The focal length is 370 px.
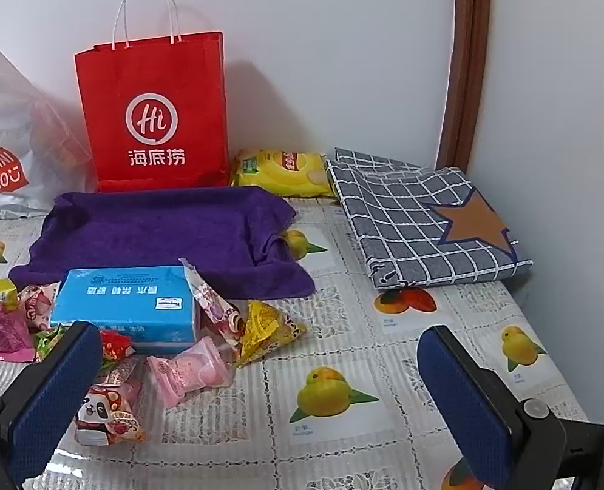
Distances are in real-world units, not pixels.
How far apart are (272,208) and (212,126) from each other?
0.154 m

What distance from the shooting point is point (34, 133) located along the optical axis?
0.456 metres

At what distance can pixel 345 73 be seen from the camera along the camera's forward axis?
0.639m

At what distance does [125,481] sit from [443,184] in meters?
0.655

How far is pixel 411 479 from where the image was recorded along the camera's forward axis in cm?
27.2

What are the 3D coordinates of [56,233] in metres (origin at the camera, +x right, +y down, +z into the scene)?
(-0.362, -0.013, 0.468)

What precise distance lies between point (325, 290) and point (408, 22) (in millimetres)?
519

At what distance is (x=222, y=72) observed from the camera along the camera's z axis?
48.1 cm

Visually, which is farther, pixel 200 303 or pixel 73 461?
pixel 200 303

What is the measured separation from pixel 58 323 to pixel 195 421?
0.168 meters

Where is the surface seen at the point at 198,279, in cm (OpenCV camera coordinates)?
(-10.4, 3.6, 36.6)

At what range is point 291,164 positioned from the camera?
64.5 cm

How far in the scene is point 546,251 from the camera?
0.501m

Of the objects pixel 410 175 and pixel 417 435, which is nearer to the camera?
pixel 417 435

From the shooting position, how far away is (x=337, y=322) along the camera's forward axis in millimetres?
421

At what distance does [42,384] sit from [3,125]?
0.565 meters

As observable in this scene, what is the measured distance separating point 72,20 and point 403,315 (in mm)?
710

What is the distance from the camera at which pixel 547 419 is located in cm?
6.4

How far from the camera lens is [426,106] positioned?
0.701 metres

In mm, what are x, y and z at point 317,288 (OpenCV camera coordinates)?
(19, 55, 465)

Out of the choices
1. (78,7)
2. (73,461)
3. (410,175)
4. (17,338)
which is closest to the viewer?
(73,461)

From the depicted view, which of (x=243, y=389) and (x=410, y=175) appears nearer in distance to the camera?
(x=243, y=389)

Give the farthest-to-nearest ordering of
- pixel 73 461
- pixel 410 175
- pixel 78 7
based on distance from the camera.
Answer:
pixel 410 175 → pixel 78 7 → pixel 73 461
